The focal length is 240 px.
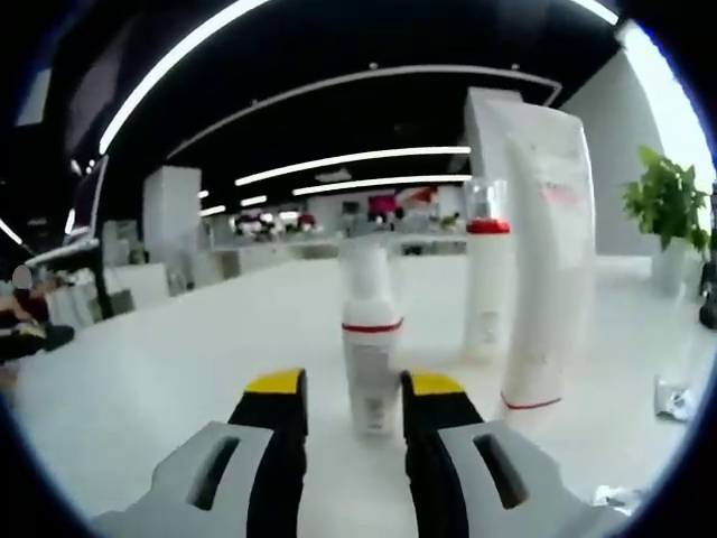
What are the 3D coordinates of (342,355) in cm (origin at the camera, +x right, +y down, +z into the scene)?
(-1.5, 9.1, 23.5)

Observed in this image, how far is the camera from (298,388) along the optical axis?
0.083 m

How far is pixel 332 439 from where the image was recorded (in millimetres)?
122

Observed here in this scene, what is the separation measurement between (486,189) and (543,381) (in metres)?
0.159

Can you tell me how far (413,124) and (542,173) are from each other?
4054mm

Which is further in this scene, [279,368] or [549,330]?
[279,368]

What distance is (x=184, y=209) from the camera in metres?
3.581

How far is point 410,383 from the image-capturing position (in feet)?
0.291

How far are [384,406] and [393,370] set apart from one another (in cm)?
2.6

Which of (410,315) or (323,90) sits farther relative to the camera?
(323,90)

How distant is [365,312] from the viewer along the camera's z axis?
10.6 centimetres

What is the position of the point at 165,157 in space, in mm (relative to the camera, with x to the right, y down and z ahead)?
(-3494, -2013, 2944)

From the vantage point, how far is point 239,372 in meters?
0.198

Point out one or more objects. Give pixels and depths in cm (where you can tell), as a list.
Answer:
- small white bottle (370, 342): 10.8 cm
- white table (168, 381): 16.2 cm
- potted plant (667, 202)
- red collar (489, 226): 17.0 cm
- small crumpled wrapper (672, 398)
- tall white tube (547, 269): 7.6 cm

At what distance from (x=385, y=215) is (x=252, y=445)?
4.785 metres

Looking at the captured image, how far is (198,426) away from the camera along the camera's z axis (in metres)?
0.117

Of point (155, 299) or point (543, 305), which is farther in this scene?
point (155, 299)

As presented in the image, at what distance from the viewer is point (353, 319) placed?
0.354 feet
